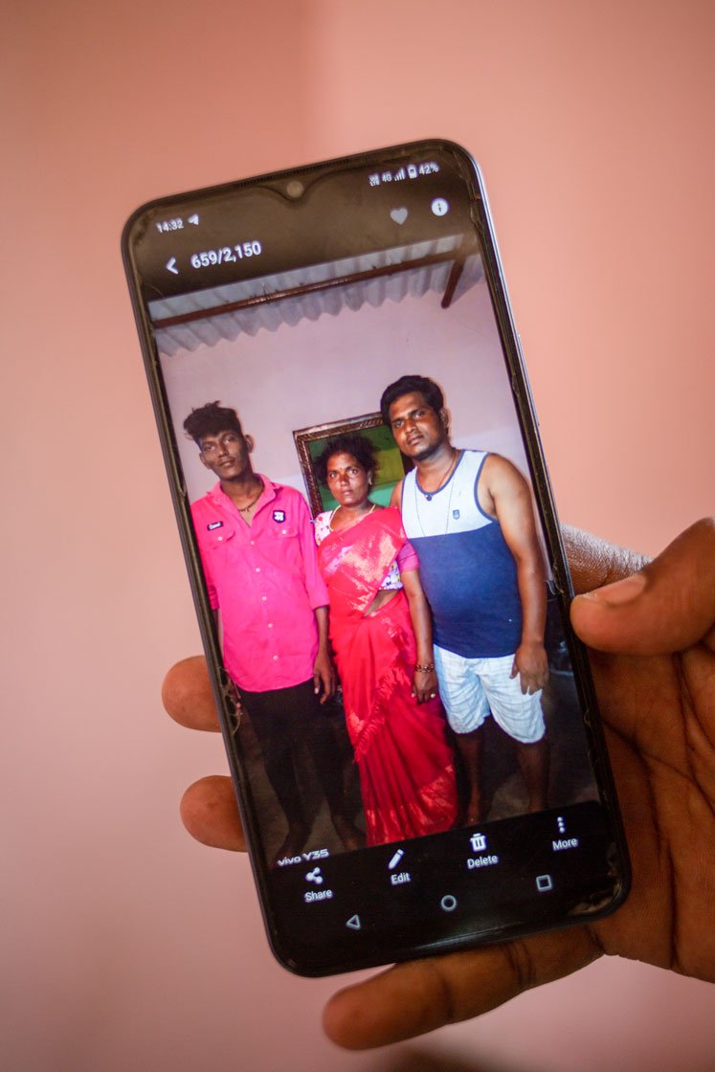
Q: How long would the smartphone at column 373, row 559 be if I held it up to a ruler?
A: 0.162 m
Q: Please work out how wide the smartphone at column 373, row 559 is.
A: 0.075 m
